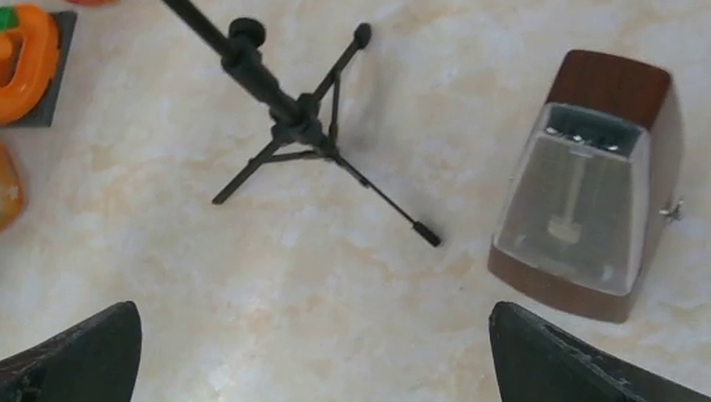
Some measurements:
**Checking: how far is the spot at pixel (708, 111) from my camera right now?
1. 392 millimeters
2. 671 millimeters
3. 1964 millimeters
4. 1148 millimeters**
1

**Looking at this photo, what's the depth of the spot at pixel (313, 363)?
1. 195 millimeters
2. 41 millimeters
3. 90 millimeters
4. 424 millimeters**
4

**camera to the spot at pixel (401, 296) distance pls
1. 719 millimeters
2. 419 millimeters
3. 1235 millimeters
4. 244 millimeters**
2

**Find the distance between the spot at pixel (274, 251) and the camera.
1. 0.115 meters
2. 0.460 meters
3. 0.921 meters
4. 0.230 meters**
2

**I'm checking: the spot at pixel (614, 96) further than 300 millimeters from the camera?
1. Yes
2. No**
2

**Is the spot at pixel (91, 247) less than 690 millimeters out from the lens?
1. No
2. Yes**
2

